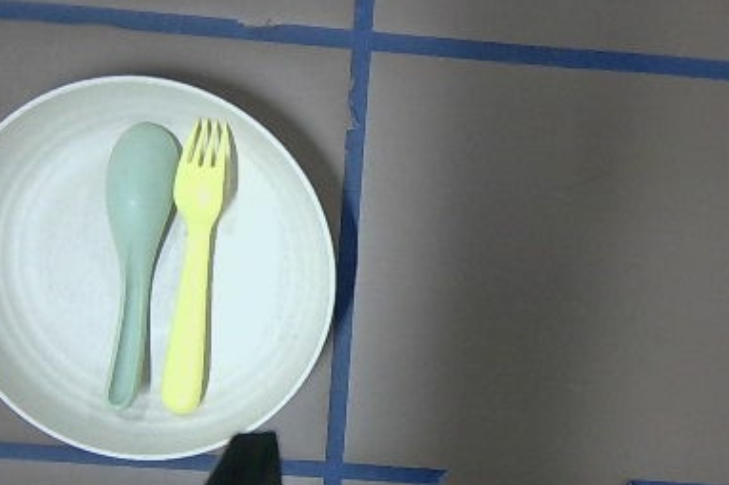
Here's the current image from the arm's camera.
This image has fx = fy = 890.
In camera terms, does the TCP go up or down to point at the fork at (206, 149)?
up
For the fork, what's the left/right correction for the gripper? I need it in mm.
left: 158 millimeters
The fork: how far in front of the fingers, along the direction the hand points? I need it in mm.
301 millimeters
